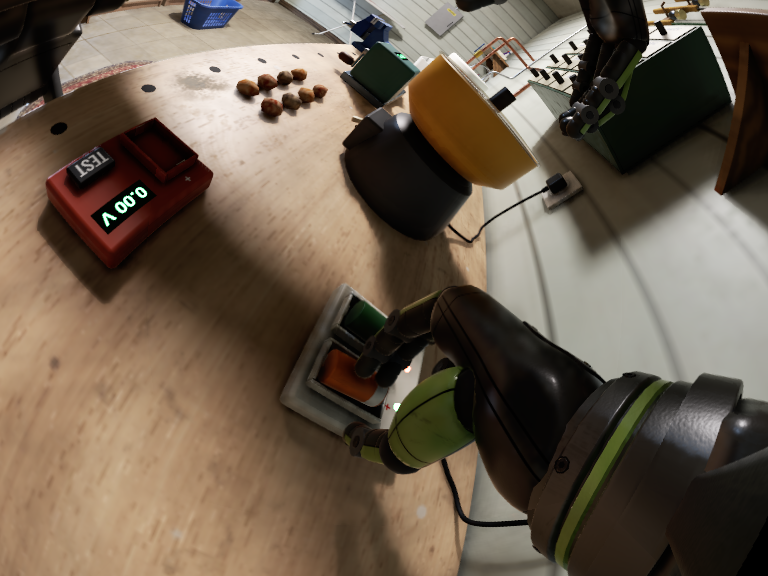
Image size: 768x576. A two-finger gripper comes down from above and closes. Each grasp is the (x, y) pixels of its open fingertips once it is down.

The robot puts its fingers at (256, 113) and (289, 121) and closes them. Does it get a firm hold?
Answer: No

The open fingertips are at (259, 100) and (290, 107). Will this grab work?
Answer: No

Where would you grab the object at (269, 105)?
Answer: [[252, 107], [285, 113]]

